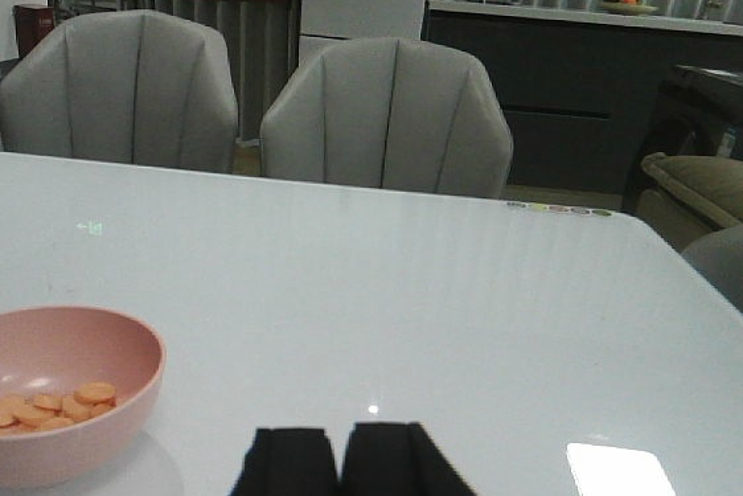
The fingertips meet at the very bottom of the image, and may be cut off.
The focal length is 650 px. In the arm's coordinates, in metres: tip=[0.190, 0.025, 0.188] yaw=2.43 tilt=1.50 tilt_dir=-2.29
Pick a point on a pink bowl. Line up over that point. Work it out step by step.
Pink bowl: pixel (35, 351)
Where the gripper would land: (340, 475)
Error right in the picture ≈ -0.183 m
Error up in the picture ≈ 0.265 m
Picture right, in the arm's axes = (cos(yaw), sin(yaw)) = (cos(2.43), sin(2.43)) = (-0.757, 0.653)
Picture up, in the arm's axes = (-sin(yaw), cos(yaw)) = (-0.653, -0.757)
Move = error right × picture right + error up × picture up = -0.183 × (-0.757, 0.653) + 0.265 × (-0.653, -0.757) = (-0.035, -0.320) m
Goal = tip + move = (0.190, 0.025) + (-0.035, -0.320) = (0.155, -0.295) m
Length of the move = √((-0.035)² + (-0.320)²) = 0.322 m
Lined up before moving (within 0.02 m)? 0.322 ≥ 0.02, so no
